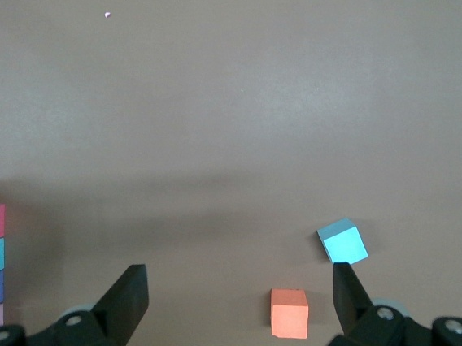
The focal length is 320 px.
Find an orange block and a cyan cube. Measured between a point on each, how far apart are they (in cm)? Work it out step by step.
Orange block: pixel (289, 307), depth ≈ 54.4 cm
Cyan cube: pixel (340, 238), depth ≈ 53.5 cm
Gap across the image ≈ 15.0 cm
Depth gap = 54.4 - 53.5 = 0.9 cm
Total distance = √(gap across the image² + depth gap²) = √(15.0² + 0.9²) = 15.0 cm
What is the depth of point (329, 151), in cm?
58.0
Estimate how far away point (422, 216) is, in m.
0.593
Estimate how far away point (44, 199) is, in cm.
57.2
